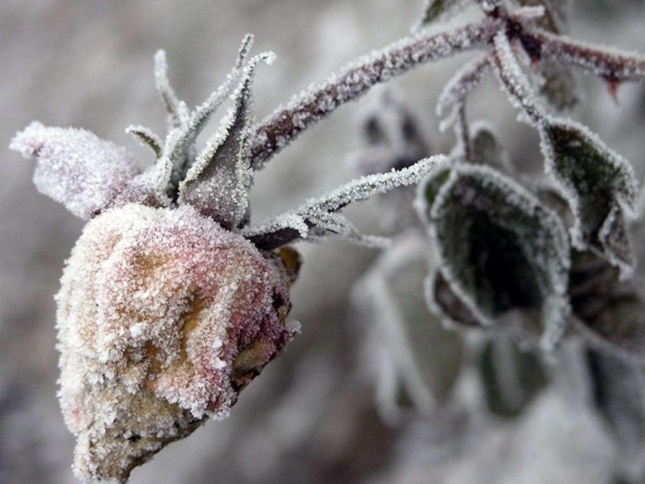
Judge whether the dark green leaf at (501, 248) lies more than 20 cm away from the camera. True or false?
false
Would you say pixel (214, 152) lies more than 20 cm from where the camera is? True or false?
false
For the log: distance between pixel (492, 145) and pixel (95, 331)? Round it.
7 cm
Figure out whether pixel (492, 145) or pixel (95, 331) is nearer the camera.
pixel (95, 331)
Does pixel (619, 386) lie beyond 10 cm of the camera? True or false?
true
